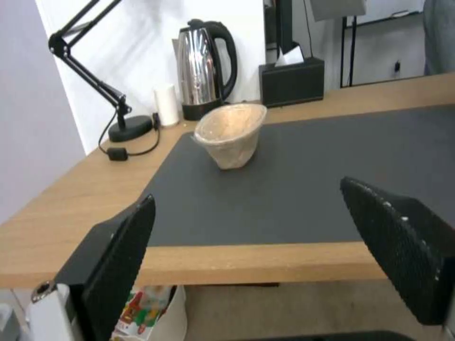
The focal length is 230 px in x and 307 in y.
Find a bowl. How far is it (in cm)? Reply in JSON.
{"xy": [223, 130], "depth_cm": 55.5}
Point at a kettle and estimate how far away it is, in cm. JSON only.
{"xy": [204, 93], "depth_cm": 75.9}
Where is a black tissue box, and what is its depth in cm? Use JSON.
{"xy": [297, 83], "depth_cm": 75.2}
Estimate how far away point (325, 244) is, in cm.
27.8
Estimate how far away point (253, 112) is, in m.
0.545
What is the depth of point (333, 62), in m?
2.644
